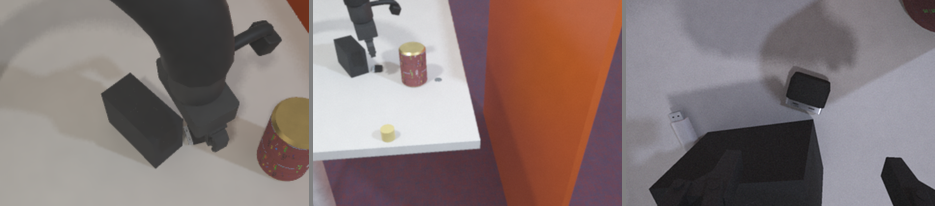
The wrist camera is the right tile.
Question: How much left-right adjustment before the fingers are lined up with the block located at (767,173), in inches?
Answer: 1.1 in to the left.

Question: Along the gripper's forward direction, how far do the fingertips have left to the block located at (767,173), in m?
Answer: 0.013 m more.

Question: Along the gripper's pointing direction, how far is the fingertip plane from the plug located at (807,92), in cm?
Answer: Estimated 7.4 cm.

